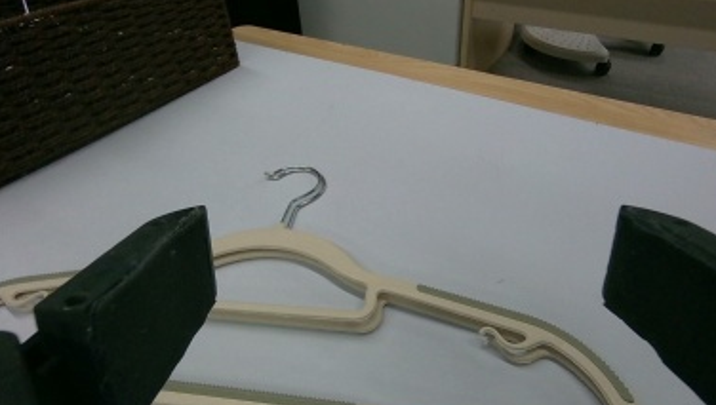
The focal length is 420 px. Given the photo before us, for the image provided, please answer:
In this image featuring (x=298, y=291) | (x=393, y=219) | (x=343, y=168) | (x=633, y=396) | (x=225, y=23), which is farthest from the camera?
(x=225, y=23)

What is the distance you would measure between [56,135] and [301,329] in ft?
1.055

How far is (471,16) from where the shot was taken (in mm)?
1435

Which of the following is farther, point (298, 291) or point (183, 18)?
point (183, 18)

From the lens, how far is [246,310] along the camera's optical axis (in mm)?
254

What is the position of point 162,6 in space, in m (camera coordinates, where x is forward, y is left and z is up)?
(0.434, 0.205, 0.206)

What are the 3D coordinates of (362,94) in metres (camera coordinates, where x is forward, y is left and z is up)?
(0.460, -0.006, 0.121)

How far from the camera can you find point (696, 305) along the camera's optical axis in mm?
68

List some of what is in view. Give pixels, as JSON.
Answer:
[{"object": "hanger", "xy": [353, 286]}]

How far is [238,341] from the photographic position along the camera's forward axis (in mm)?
246

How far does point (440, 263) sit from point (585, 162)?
0.167m

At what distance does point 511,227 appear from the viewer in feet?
0.963

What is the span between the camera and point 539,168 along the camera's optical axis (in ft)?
1.112

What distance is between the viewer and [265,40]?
24.90 inches

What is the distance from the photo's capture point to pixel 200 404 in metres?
0.217

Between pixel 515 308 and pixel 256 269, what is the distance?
0.169 m

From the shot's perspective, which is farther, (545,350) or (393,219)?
(393,219)
